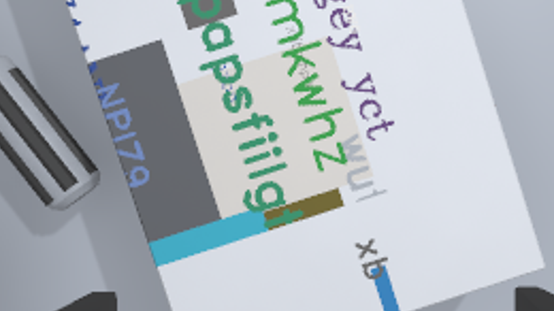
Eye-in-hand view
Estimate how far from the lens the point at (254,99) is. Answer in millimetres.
205 mm

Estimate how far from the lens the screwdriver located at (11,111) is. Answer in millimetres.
229 mm

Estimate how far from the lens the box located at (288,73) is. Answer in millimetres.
203 mm

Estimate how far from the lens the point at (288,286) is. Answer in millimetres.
216 mm

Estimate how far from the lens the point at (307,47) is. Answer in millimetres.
201 mm

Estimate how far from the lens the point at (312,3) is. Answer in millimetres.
199 mm

